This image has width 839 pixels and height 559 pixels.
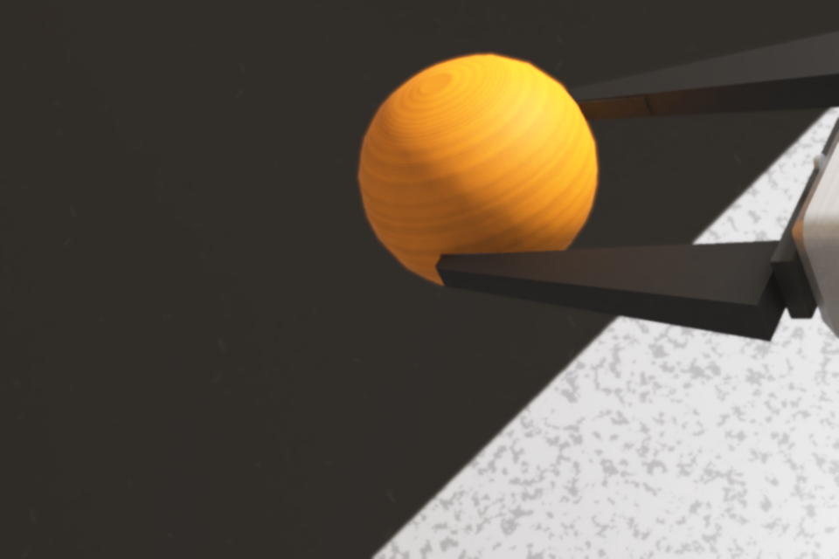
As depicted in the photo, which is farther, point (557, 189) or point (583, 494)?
point (583, 494)

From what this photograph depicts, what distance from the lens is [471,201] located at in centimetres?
46.3

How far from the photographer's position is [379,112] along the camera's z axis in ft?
1.606

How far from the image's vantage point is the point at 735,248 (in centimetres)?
41.9

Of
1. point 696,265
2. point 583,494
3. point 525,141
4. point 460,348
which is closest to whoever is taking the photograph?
point 696,265

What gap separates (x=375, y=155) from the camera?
1.573 ft

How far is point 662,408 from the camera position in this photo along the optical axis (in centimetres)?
85.8

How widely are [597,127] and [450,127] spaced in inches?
63.81

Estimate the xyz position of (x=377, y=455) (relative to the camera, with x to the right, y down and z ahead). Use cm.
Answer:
(-4.5, 19.1, 189.0)

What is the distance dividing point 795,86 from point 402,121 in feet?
0.349

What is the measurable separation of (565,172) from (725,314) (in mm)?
80

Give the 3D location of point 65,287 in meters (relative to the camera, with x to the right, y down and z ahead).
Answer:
(-0.420, 0.010, 2.067)

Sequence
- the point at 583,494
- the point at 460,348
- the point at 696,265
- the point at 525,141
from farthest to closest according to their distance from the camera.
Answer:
the point at 460,348
the point at 583,494
the point at 525,141
the point at 696,265

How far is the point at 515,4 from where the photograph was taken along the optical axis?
7.160ft

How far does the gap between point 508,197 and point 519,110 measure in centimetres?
2.4

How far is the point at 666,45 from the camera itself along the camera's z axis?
2.113m

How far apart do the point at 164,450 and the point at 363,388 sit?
0.756 ft

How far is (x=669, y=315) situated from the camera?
1.382 feet

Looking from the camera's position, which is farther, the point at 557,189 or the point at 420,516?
the point at 420,516

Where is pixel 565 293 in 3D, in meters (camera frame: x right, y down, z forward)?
(0.037, 0.003, 0.441)

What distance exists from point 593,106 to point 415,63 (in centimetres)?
166.9

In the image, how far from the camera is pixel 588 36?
213.9 cm
